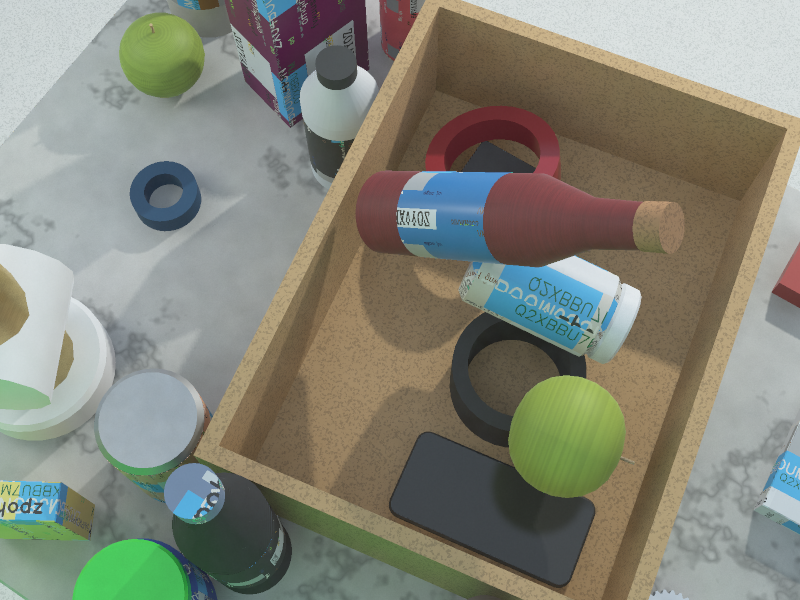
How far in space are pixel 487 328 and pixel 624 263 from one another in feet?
0.479

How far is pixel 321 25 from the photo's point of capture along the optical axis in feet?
2.704

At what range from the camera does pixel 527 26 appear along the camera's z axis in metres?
0.805

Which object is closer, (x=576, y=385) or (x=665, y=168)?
(x=576, y=385)

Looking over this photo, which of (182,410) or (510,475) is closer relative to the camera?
(182,410)

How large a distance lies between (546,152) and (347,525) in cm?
33.0

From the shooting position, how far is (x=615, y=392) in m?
0.819

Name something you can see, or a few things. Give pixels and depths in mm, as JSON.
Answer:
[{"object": "bottle", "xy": [505, 218], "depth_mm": 654}, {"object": "jar", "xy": [557, 303], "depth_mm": 728}]

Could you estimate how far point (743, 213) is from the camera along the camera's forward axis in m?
0.828

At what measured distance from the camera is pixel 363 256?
33.99 inches

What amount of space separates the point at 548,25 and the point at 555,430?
1339 millimetres

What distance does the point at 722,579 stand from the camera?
2.526 ft

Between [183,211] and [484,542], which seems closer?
[484,542]

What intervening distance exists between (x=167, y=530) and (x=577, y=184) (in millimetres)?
432

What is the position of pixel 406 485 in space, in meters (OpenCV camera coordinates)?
(0.005, 0.138, 0.786)

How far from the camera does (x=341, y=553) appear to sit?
0.779 m

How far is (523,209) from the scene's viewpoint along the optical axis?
2.127ft

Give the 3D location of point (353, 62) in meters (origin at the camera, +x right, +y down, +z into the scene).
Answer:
(-0.034, -0.172, 0.763)
